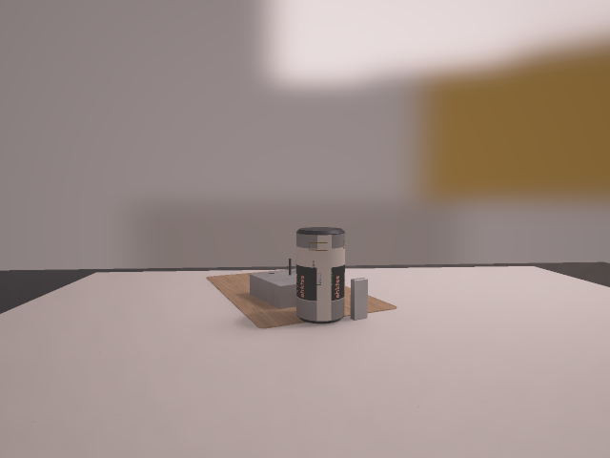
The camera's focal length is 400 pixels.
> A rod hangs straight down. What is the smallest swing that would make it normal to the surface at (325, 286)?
roughly 90 deg
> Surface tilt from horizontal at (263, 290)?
roughly 90 deg
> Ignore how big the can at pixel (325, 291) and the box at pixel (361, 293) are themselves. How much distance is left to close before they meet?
roughly 0.8 centimeters
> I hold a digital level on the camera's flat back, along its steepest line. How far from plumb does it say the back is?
roughly 5 deg
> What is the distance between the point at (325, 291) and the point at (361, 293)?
roughly 5.8 centimeters
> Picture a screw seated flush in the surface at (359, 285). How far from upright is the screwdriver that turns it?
roughly 90 deg
